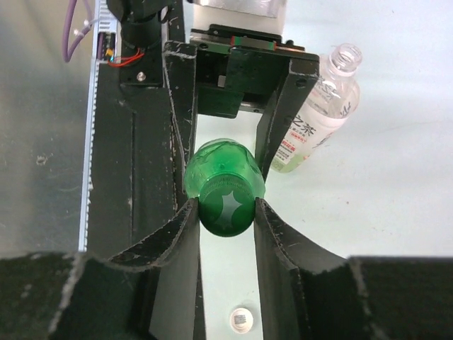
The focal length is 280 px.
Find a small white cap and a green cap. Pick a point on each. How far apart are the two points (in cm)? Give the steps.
Small white cap: at (241, 318), depth ≈ 37.1 cm
Green cap: at (227, 198), depth ≈ 13.8 cm
Gap in the image plane ≈ 18.5 cm
Depth gap = 37.1 − 13.8 = 23.3 cm
Distance = √(gap in the image plane² + depth gap²) = √(18.5² + 23.3²) = 29.8 cm
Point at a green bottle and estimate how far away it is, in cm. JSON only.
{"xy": [222, 176], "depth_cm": 14.4}
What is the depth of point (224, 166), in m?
0.162
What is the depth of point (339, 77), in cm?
27.3
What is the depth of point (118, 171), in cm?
41.2
